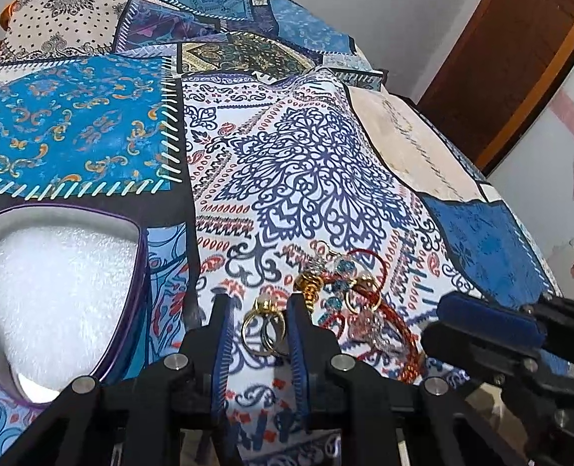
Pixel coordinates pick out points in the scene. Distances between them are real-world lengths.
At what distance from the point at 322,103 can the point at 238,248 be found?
6.05 inches

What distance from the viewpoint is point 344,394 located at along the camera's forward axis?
71 mm

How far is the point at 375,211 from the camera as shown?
17.8cm

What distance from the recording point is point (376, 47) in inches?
63.24

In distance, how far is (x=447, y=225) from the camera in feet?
0.680

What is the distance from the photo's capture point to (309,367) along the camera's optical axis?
8.0 cm

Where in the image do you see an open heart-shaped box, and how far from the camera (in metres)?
[60,295], 0.110 metres

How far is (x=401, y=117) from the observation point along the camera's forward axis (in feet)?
1.212

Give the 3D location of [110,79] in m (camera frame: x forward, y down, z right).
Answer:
(0.238, -0.152, -0.171)

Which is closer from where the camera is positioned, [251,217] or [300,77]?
[251,217]

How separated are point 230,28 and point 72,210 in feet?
1.883

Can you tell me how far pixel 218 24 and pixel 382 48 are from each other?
1.514 m

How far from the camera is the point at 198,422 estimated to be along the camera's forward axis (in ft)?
0.214

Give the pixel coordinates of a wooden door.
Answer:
(535, 29)

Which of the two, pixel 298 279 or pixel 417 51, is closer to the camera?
pixel 298 279

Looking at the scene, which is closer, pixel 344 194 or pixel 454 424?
pixel 454 424

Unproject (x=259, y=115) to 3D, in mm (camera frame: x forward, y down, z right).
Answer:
(247, -100, -22)

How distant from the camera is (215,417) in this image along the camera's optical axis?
66mm

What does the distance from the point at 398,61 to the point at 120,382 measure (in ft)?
7.275
